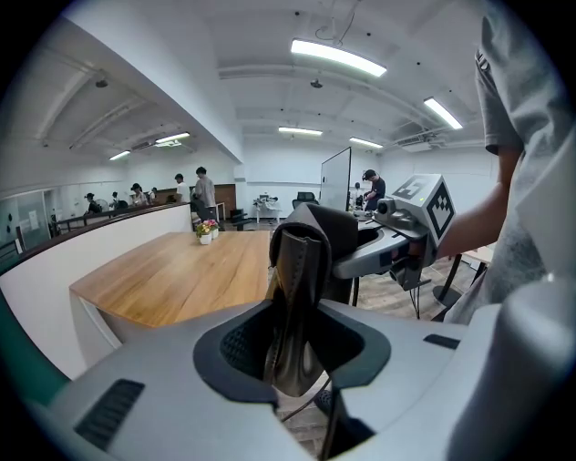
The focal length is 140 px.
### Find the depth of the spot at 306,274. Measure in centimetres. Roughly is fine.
9 cm

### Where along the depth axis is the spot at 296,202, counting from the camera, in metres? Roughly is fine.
2.46 m

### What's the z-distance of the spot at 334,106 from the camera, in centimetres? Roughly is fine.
284 cm

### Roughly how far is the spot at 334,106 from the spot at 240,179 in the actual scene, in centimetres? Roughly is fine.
382 cm

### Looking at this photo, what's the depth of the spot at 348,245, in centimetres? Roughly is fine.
15 cm

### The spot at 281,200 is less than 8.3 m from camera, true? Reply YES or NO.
YES

